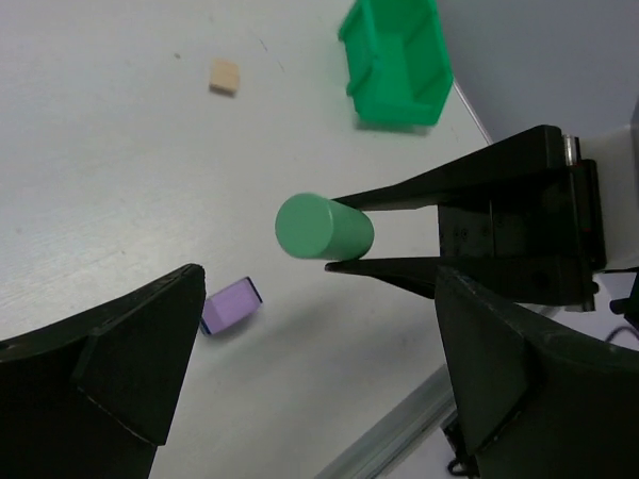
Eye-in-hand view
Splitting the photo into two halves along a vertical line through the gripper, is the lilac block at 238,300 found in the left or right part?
left
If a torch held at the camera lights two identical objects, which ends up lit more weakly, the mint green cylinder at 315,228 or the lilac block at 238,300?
the lilac block
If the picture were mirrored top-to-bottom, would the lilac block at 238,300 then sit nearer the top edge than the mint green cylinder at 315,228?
yes
